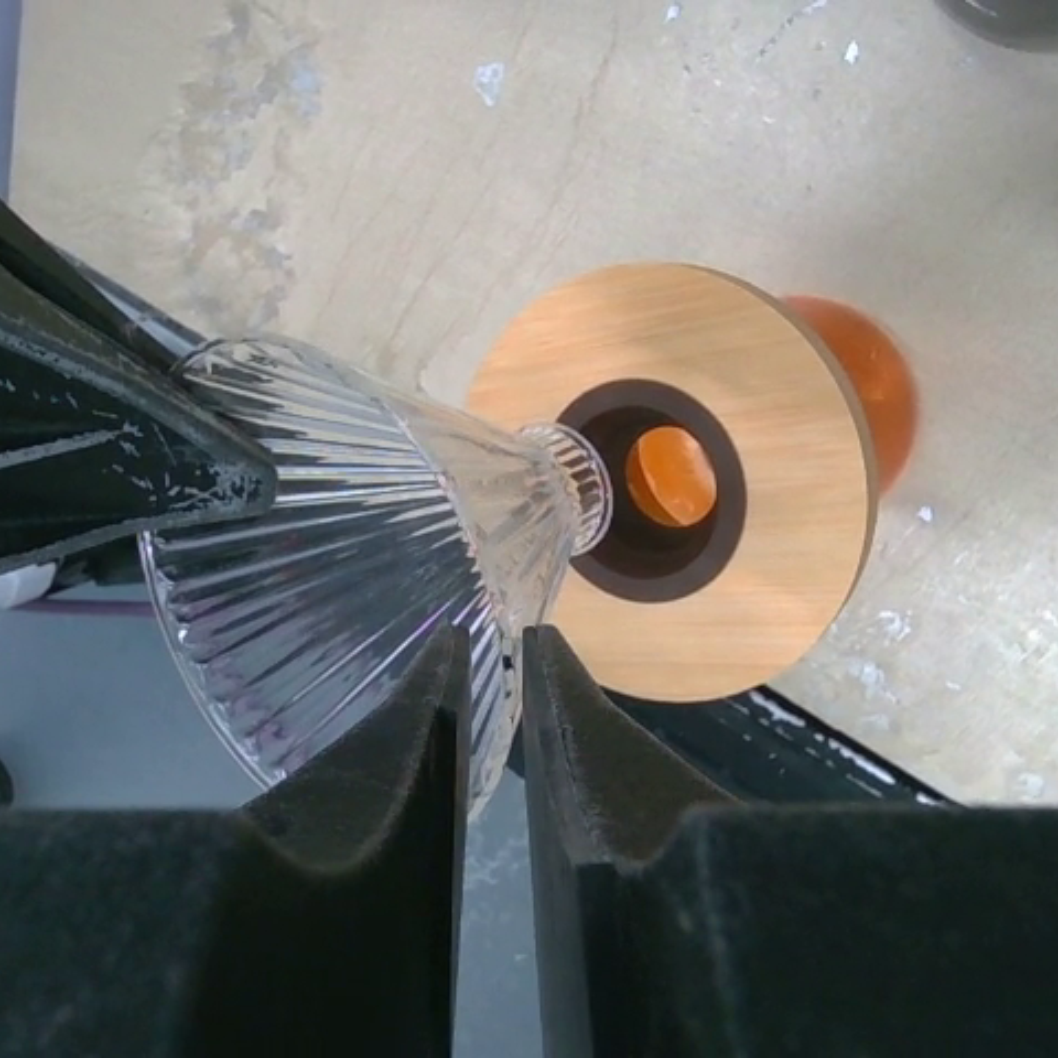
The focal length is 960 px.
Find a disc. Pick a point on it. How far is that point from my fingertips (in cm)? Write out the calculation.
Where the fingertips would meet: at (494, 642), depth ~ 15.0 cm
Disc: at (653, 347), depth ~ 24.6 cm
Ahead = object depth - fingertip depth = 24.6 - 15.0 = 9.6 cm
Right of the fingertips ~ 4.0 cm
Down from the fingertips ~ -6.6 cm
Straight-line distance = sqrt(ahead**2 + right**2 + down**2) = sqrt(9.6**2 + 4.0**2 + (-6.6)**2) = 12.3 cm
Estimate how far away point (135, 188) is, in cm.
54.8
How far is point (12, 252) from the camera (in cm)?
15.0
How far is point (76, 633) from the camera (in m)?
0.68
